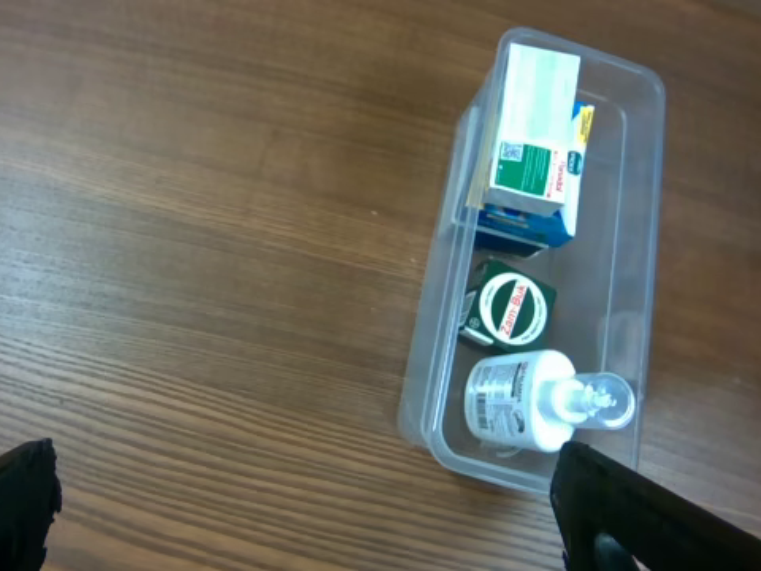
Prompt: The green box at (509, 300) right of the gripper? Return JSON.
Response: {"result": true}

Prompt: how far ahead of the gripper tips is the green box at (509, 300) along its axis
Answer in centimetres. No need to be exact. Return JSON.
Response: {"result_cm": 28}

